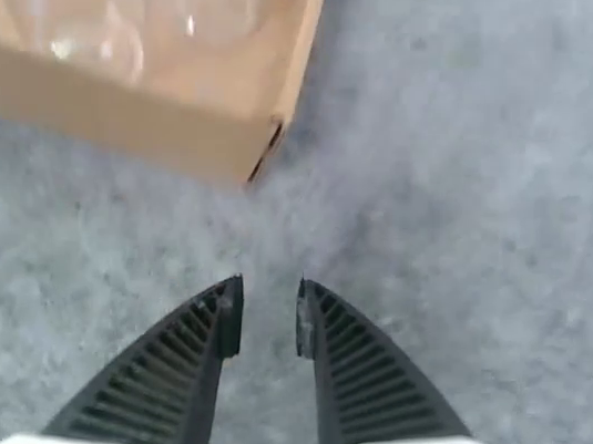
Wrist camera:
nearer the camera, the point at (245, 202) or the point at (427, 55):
the point at (245, 202)
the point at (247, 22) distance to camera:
20.9 centimetres
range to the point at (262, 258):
18.2 centimetres
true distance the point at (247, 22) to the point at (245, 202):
7.9 centimetres
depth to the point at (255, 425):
16.4 centimetres
